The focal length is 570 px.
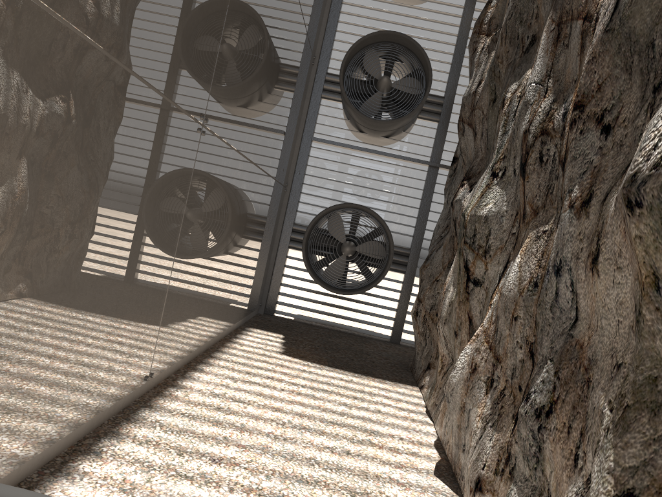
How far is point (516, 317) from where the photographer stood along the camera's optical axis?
4154 millimetres

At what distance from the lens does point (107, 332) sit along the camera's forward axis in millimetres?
4086

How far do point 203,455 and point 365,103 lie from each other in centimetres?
761

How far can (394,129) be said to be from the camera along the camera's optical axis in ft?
34.9

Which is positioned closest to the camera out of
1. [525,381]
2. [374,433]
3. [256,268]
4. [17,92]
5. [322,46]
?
[17,92]

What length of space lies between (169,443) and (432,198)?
7.98 meters

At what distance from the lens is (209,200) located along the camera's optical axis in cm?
596

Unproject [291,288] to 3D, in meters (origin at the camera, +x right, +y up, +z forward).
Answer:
(-0.80, -0.80, 11.52)

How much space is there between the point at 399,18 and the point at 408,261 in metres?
4.81

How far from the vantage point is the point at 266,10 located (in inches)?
260

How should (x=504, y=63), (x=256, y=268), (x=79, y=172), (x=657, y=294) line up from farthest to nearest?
(x=256, y=268)
(x=504, y=63)
(x=79, y=172)
(x=657, y=294)

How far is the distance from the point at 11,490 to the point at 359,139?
9.72m

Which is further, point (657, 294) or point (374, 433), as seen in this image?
point (374, 433)

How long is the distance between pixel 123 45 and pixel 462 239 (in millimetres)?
3759

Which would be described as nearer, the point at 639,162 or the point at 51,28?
the point at 639,162

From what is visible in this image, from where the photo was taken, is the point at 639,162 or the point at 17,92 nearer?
the point at 639,162

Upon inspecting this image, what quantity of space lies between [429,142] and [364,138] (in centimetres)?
130

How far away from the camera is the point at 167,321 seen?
544 cm

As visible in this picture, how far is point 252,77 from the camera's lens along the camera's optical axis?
663 cm

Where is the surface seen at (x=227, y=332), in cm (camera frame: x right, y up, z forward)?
(-156, -126, 862)

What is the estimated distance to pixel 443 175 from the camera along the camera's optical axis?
11351 millimetres

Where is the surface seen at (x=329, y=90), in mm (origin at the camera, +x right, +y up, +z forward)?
(-32, 3131, 11357)

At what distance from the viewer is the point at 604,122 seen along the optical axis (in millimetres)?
3366
